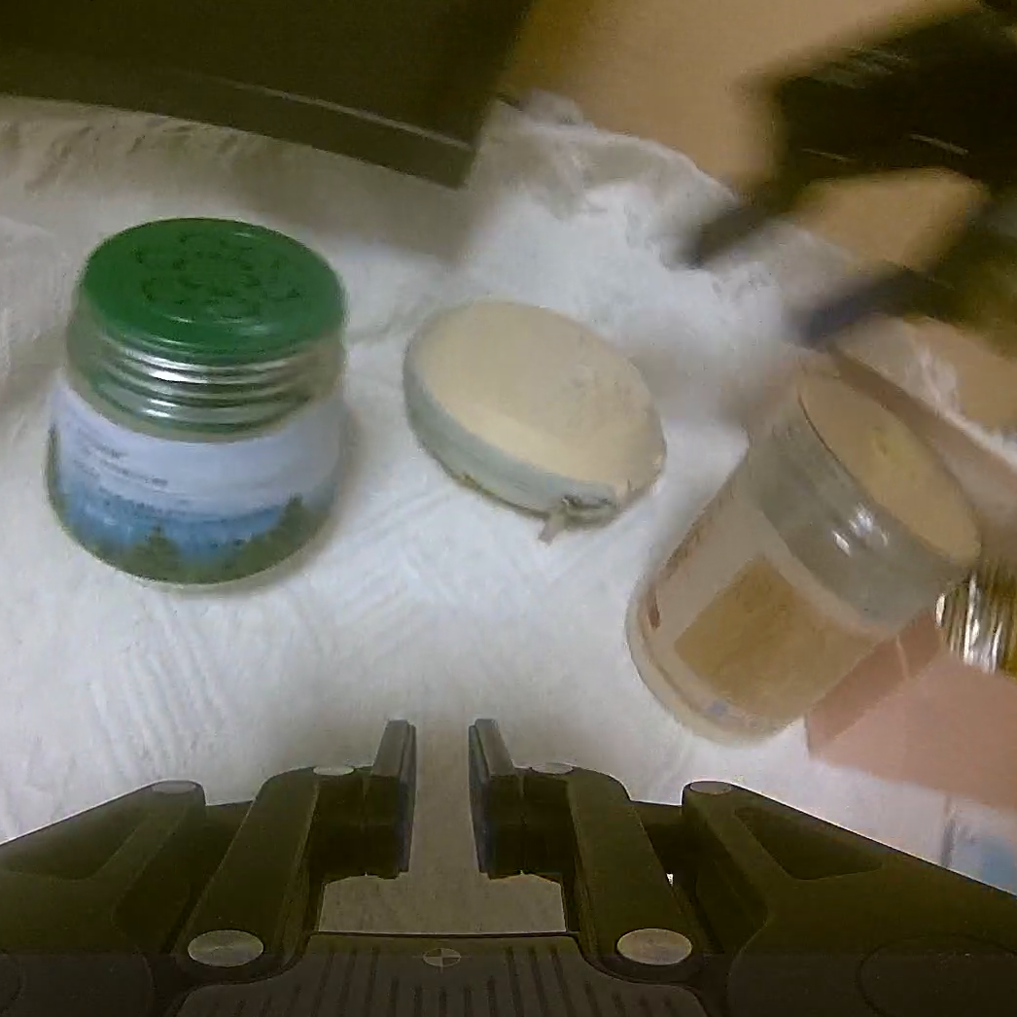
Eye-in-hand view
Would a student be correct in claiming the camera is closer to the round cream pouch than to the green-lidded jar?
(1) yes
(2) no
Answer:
2
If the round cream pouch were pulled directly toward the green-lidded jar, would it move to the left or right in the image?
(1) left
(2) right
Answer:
1
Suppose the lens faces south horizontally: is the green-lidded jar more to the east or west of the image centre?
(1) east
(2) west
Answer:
1
